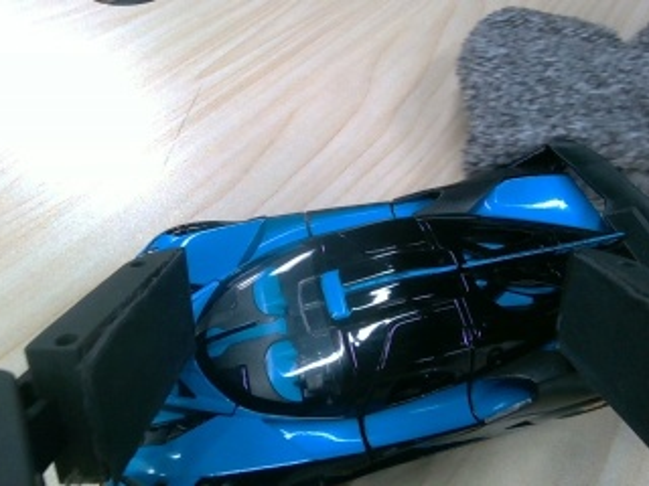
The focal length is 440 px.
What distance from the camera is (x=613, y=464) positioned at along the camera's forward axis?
107 millimetres

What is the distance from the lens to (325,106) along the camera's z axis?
0.182m

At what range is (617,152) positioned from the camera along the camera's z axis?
0.426 feet

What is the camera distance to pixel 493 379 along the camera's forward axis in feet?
0.304

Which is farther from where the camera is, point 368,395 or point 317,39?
point 317,39

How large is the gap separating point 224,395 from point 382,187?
3.68 inches

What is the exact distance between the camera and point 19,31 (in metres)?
0.206

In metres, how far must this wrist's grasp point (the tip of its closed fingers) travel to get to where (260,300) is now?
0.029

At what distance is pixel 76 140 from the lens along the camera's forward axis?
0.545 feet

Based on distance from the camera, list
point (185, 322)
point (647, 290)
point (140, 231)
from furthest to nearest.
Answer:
point (140, 231)
point (185, 322)
point (647, 290)

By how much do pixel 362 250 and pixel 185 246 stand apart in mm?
43

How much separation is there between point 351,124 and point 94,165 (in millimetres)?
97

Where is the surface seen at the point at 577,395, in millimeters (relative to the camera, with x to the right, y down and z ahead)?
(56, 34, 95)

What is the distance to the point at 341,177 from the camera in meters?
0.159

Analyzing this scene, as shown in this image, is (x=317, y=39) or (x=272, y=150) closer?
(x=272, y=150)

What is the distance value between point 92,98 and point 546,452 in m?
0.200

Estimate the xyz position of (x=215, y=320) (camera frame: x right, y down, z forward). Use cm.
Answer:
(-2.5, 1.8, 10.1)

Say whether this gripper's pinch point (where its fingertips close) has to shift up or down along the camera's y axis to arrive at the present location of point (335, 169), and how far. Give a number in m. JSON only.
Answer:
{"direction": "up", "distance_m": 0.035}

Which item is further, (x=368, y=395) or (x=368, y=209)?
(x=368, y=209)

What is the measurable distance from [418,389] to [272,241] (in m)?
0.050

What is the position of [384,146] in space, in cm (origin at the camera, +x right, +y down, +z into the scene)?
(2.3, -3.7, 16.9)

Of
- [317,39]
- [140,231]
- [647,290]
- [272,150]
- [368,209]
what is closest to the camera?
[647,290]

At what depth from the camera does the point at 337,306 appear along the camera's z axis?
0.091m

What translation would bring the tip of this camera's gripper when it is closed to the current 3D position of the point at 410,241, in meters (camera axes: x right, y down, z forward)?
(0.008, -0.008, -0.011)

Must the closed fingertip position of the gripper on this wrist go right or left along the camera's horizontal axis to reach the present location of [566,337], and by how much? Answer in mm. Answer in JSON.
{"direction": "right", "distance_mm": 40}

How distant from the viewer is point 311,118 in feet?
0.583

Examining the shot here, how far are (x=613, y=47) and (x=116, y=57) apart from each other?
0.654ft
